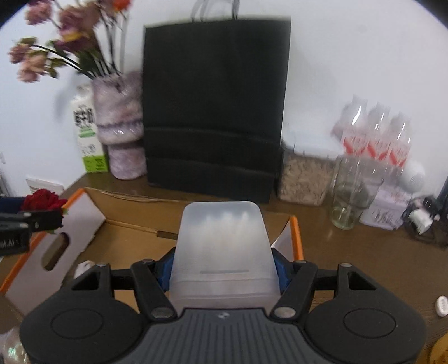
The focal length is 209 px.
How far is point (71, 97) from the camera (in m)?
0.466
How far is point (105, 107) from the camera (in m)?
0.336
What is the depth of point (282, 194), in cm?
39.7
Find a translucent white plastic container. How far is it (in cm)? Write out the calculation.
Position in the image: (224, 252)
Edge pixels: (174, 258), (273, 256)
Span in pixels = √((273 − 174)² + (258 − 256)²) = 99 px
Real span ≈ 5.2 cm
Distance from the camera = focal length × real span ÷ span in pixels = 209 × 5.2 ÷ 99 = 11.0 cm
